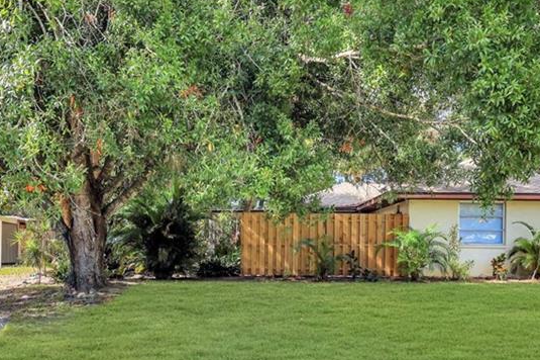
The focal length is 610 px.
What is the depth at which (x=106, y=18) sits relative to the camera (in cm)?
765

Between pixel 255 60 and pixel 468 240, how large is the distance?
1020 centimetres

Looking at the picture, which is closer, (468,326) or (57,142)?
(57,142)

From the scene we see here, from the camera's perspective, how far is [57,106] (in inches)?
262

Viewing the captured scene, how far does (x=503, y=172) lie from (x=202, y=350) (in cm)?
401

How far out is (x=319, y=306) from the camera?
34.0 feet

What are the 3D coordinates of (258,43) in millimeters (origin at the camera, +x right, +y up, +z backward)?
(-126, 1526, -7171)

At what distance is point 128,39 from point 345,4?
2729 mm

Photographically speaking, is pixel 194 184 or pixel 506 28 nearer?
pixel 506 28

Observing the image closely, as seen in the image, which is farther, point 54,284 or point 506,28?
point 54,284

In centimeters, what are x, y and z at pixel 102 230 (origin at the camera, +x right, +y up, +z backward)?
(-343, -103, -1251)

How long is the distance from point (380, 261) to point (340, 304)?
16.5 feet

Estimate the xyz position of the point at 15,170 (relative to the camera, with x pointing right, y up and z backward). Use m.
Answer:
(-2.76, 0.09, -6.71)

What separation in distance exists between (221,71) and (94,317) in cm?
458

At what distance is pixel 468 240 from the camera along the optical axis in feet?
50.6

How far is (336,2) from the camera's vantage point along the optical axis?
8.21 metres

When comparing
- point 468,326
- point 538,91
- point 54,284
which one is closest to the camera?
point 538,91

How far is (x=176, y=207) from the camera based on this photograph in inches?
583

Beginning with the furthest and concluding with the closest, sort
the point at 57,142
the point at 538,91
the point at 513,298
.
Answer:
1. the point at 513,298
2. the point at 57,142
3. the point at 538,91

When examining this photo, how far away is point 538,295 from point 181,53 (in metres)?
8.50

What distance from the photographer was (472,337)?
7.90 metres

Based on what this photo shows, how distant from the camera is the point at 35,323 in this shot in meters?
9.11

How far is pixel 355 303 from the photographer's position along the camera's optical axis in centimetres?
1063
